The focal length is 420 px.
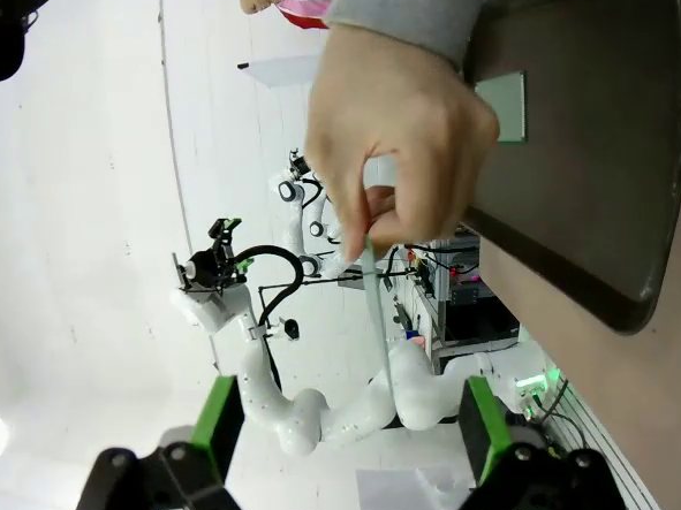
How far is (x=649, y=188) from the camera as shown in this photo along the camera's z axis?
0.232 m

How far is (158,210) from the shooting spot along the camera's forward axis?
3.279m

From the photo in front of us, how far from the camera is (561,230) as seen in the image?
0.350 meters

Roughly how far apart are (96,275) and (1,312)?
4.890 ft

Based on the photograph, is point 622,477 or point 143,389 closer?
point 622,477

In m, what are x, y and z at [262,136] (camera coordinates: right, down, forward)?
(-0.630, -0.957, 3.188)

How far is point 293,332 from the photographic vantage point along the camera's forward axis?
8.761ft

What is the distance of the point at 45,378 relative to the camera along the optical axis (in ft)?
12.104

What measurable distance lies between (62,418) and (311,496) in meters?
2.741

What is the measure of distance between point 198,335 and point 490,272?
328.6 cm

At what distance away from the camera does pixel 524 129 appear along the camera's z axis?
1.333 feet

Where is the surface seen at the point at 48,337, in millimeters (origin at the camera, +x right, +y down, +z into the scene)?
(-3103, 851, 3543)

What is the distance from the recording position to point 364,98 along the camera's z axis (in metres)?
0.173

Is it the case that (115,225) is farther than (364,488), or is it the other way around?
(115,225)

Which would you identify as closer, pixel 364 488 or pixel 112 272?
pixel 364 488

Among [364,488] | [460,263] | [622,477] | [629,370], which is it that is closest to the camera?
[629,370]

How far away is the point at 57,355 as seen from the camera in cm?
361.5

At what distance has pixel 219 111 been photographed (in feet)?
10.133

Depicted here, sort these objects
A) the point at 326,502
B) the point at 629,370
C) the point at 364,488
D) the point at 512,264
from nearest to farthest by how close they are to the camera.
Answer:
the point at 629,370
the point at 512,264
the point at 364,488
the point at 326,502

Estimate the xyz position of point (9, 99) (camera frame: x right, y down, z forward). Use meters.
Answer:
(-3.135, -1.510, 2.792)

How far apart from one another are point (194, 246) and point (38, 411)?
8.731 feet

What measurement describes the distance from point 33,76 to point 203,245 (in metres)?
2.359

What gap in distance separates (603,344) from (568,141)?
0.333 m
